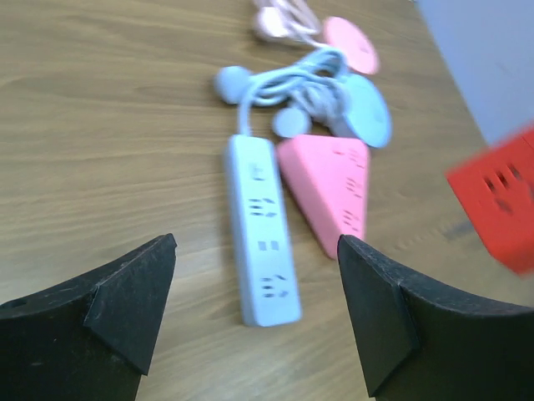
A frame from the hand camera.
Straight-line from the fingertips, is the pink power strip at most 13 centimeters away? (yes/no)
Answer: No.
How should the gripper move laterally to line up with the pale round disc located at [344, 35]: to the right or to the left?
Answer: right
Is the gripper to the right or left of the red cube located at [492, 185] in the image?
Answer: left
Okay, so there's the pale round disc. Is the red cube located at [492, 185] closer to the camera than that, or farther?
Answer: closer
